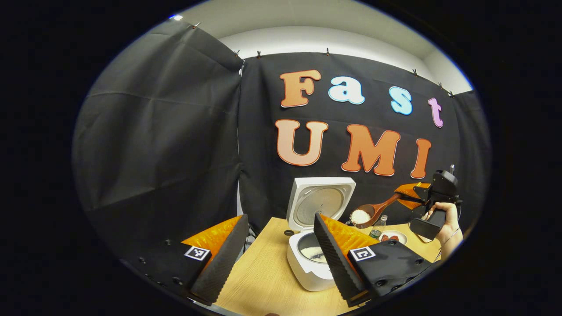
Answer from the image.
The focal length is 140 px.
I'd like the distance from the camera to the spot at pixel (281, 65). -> I'd estimate 840 millimetres.
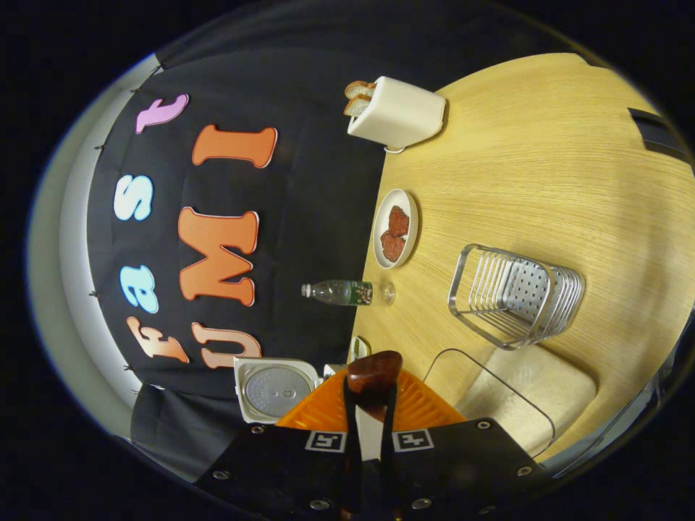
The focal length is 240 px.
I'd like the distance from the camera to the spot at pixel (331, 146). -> I'd estimate 699 millimetres.
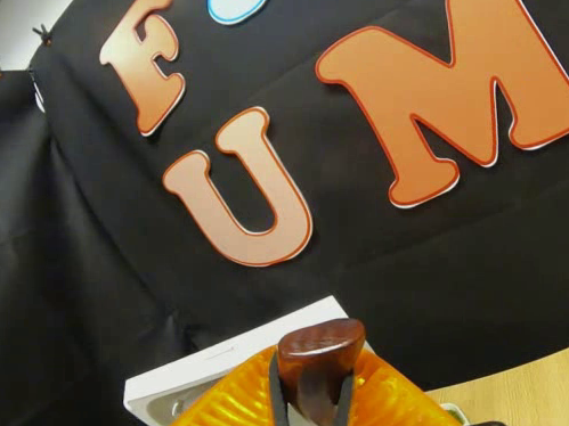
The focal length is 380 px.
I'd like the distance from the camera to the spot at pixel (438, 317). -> I'd estimate 603 millimetres.
